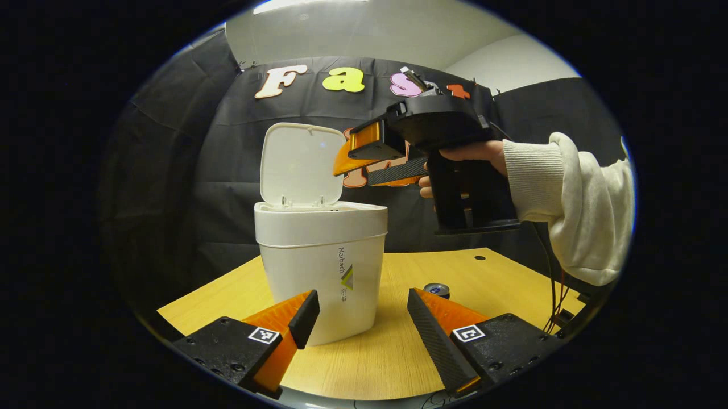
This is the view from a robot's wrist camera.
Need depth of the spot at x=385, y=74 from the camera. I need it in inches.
About 29.8 in

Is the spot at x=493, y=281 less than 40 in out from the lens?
Yes

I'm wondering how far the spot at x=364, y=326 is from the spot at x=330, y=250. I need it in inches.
About 8.8 in

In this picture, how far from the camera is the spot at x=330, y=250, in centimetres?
About 21.2 cm

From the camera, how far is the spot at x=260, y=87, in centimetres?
About 68.1 cm

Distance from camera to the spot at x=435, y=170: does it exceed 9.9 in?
No

